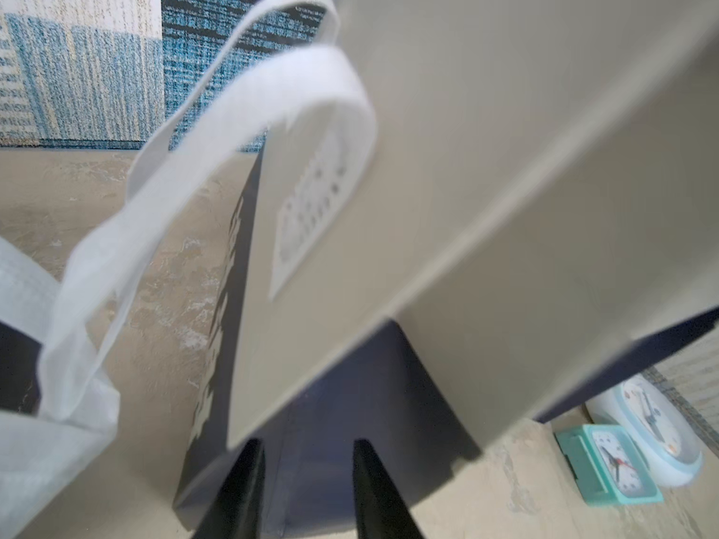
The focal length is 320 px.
Per the wrist feed, pointing the jaws at the teal clock located at [611, 462] needs a move down.
Only counting the approach direction, the teal clock located at [611, 462] is forward of the fingertip plane by 5 inches.
The left/right displacement of the teal clock located at [611, 462] relative to the tool tip is 11 inches to the right.
